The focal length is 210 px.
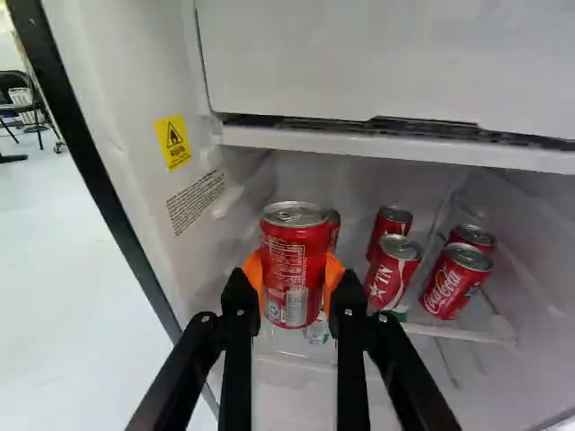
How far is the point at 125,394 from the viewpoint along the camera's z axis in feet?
1.698

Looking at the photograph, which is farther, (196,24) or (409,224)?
(409,224)

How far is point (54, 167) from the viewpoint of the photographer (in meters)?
1.750

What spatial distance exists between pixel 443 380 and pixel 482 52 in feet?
1.674

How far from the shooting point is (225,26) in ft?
0.450

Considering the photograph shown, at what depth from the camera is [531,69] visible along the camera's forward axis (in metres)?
0.131

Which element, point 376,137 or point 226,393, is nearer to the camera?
point 226,393

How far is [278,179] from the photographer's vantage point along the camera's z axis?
1.578 feet

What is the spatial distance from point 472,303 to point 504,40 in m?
0.365

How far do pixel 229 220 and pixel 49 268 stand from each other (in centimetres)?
111.1

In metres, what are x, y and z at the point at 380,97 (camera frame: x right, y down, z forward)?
(0.060, -0.091, 0.152)

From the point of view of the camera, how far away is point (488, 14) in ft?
0.389

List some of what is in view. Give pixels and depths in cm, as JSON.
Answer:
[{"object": "warning sign", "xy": [172, 142], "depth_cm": 15.0}, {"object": "fridge", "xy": [116, 109], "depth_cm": 10.9}]

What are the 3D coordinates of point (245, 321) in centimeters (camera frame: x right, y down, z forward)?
(-2.8, 5.5, 12.2)

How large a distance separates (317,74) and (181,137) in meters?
0.108

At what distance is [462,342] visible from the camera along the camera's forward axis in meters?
0.384

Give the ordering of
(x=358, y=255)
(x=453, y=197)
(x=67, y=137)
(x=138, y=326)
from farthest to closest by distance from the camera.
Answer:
1. (x=138, y=326)
2. (x=358, y=255)
3. (x=453, y=197)
4. (x=67, y=137)

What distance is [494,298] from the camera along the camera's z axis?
12.89 inches
